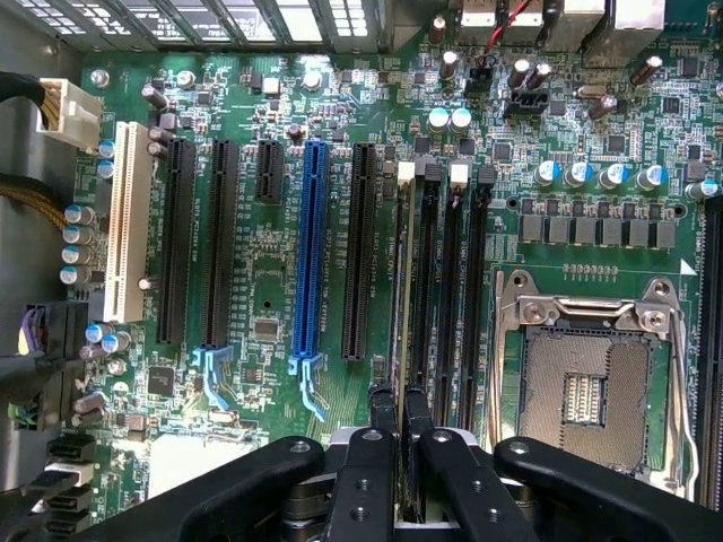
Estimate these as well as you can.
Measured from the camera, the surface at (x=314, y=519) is 96 millimeters away.
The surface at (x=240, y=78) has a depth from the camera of 198 millimeters.
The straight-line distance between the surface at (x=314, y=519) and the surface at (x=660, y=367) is 156 millimeters.
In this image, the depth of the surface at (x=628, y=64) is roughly 182 millimeters.
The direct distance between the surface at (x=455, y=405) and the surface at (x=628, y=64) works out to 159 millimeters.
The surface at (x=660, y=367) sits 178 millimeters from the camera.
